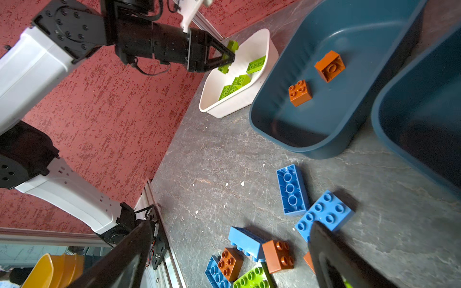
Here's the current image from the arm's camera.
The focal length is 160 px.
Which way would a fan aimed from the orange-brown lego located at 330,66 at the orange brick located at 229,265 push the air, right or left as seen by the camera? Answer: left
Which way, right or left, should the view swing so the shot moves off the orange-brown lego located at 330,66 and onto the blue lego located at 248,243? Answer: left
